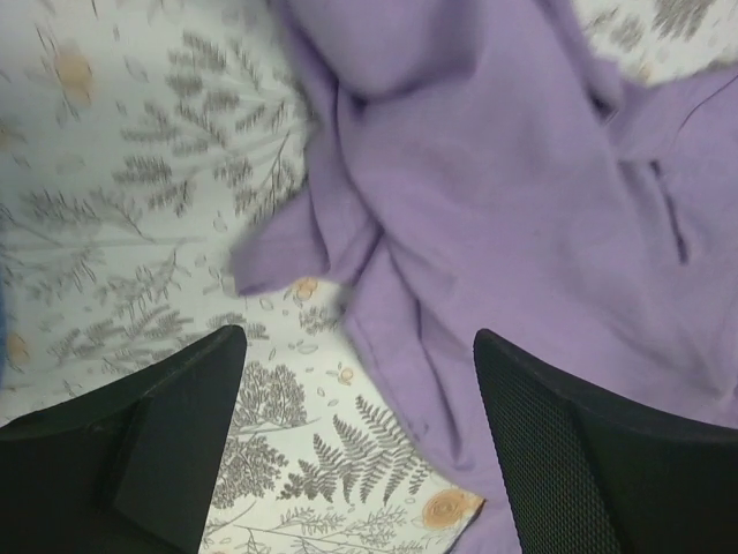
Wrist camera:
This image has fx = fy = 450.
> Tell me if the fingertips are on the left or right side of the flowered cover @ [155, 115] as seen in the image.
right
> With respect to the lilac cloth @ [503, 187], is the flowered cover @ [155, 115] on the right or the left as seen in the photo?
left
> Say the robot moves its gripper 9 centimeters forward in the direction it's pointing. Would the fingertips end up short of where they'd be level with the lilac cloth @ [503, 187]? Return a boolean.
true
